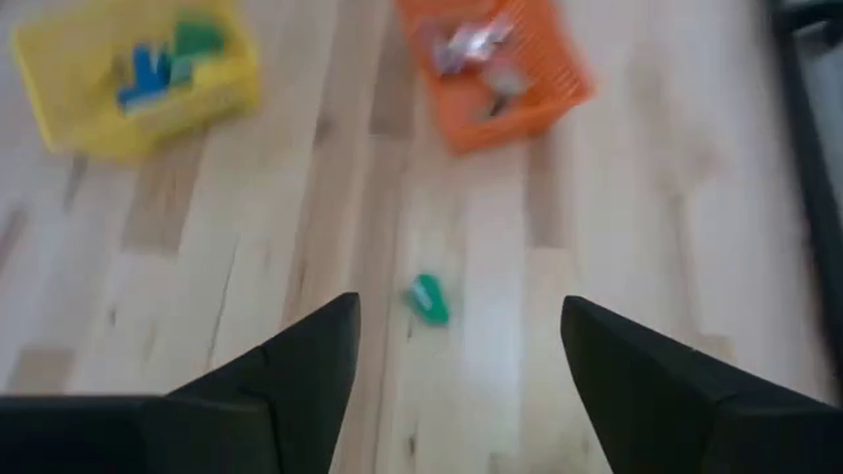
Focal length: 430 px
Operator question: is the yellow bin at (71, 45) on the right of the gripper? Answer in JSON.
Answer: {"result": false}
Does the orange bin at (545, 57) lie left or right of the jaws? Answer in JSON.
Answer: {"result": "right"}
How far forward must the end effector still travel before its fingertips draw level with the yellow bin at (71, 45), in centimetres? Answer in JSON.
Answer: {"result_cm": 27}
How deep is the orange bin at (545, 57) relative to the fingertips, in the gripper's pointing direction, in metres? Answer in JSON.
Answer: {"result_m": 0.28}
